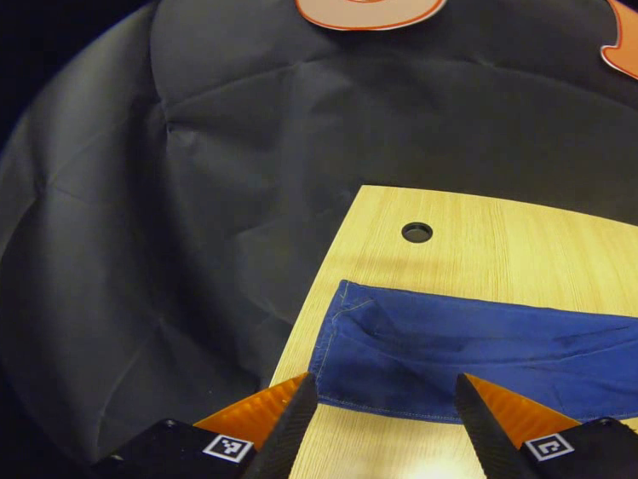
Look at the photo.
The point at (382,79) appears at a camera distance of 41.0cm.
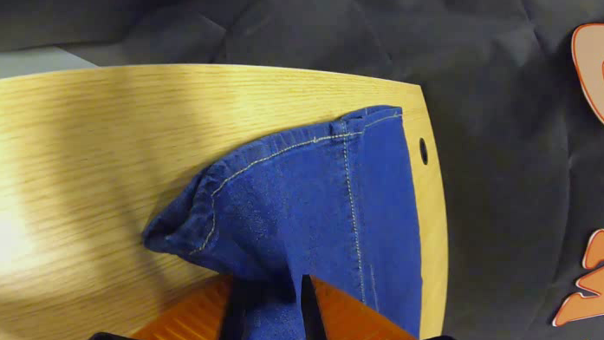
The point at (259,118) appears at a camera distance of 17.8cm.
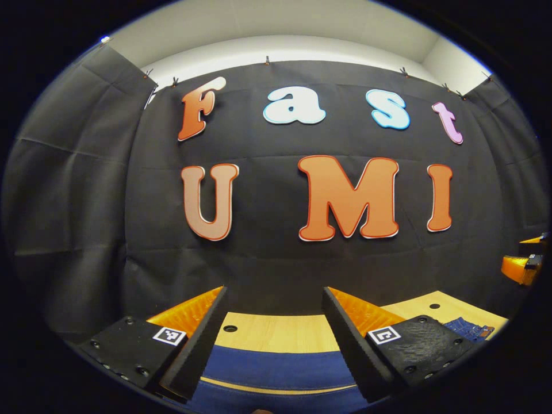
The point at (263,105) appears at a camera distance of 67.3cm.
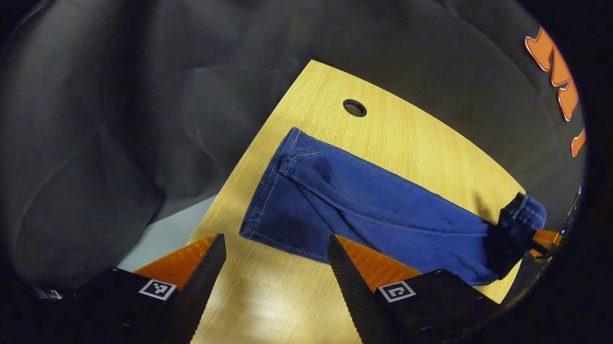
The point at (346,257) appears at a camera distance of 12.2cm.
